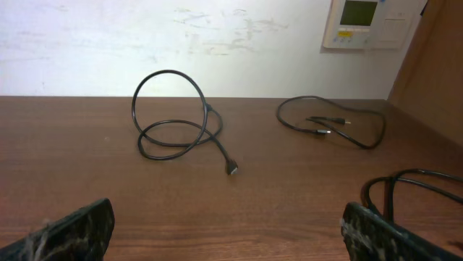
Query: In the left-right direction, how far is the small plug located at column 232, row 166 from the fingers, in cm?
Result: 0.3 centimeters right.
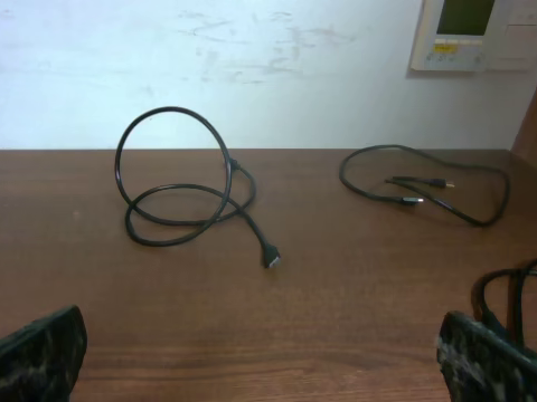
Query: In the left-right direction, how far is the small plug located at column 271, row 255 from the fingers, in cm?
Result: 0.6 centimeters right.
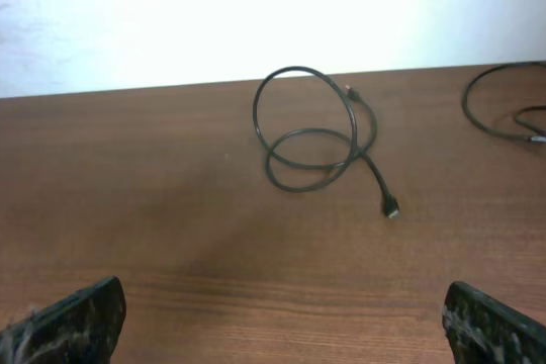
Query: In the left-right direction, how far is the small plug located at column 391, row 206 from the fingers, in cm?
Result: 12.2 centimeters right.
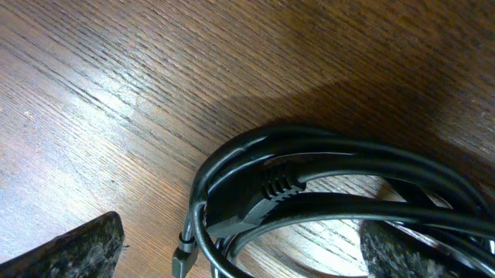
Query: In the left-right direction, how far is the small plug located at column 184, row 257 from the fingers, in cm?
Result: 3.1 centimeters left.
